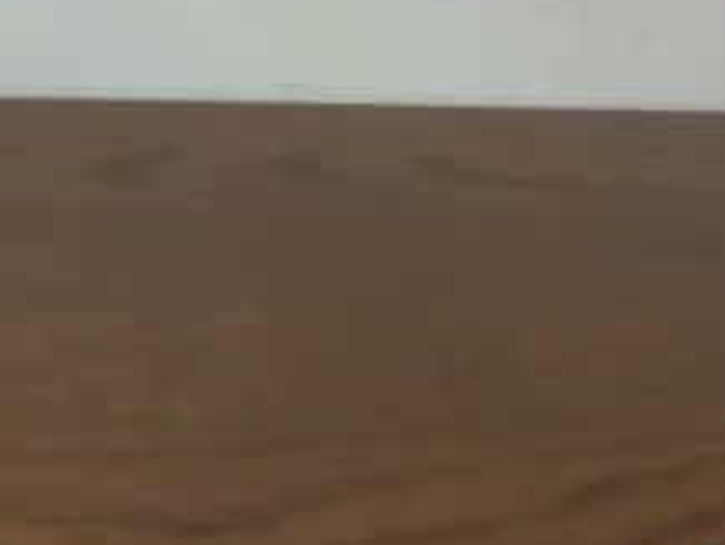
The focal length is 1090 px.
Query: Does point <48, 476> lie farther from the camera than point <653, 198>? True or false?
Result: False
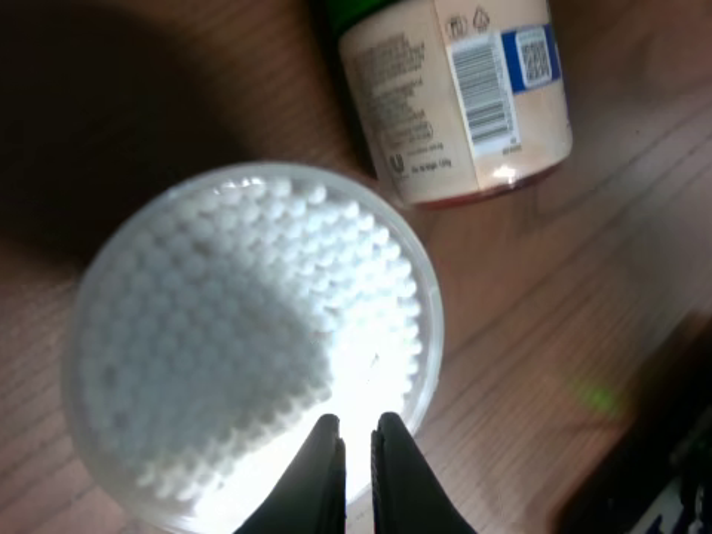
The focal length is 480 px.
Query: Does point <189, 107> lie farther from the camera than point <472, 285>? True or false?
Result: False
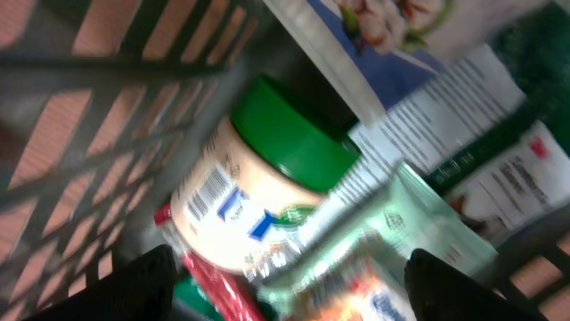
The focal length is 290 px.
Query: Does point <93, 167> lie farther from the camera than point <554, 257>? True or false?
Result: False
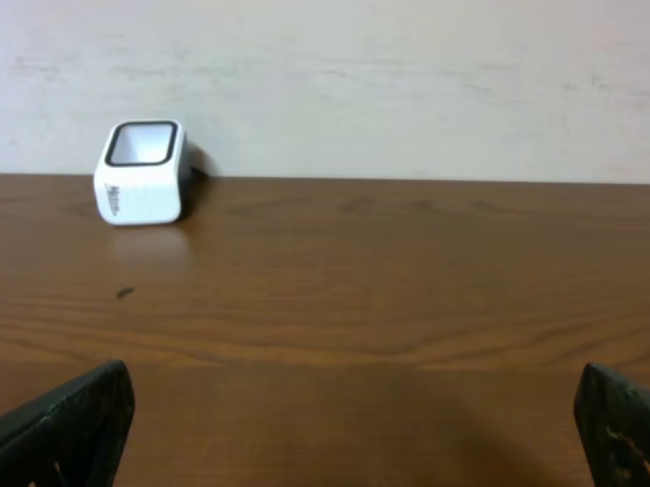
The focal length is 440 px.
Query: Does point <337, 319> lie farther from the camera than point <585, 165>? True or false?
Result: False
